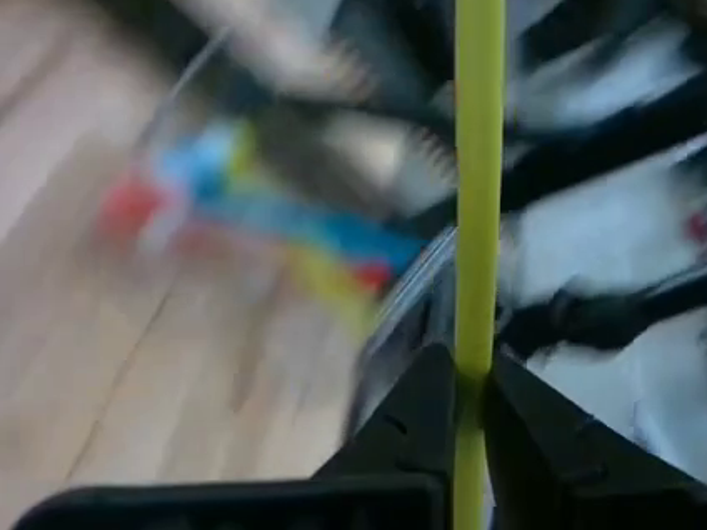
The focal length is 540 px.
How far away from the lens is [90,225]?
14.52 inches

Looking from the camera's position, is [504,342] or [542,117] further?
[504,342]

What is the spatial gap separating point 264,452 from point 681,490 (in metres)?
0.40

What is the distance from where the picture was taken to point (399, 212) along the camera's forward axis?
57.2 cm

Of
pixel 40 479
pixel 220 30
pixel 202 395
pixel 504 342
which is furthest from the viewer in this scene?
pixel 504 342

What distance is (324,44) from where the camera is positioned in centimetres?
60.3

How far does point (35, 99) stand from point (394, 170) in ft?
1.15

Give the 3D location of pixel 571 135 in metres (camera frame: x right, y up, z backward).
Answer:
(0.171, 0.102, -0.408)

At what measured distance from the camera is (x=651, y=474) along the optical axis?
0.06m

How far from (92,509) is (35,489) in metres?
0.32

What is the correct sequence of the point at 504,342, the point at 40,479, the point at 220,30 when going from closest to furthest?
the point at 40,479 < the point at 220,30 < the point at 504,342

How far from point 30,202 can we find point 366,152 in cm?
32.7

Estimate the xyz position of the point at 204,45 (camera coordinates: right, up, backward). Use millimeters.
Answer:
(-120, 180, -467)

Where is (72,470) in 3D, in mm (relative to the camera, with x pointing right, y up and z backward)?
(-153, -114, -316)

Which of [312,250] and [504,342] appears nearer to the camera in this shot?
[312,250]

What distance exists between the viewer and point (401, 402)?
79 millimetres

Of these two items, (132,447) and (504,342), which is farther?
(504,342)

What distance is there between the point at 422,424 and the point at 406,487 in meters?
0.04

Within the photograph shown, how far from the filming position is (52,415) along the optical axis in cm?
31.8

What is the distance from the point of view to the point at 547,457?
0.204ft

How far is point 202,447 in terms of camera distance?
1.220 feet

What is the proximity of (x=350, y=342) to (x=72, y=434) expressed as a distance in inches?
9.35

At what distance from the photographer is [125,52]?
429mm
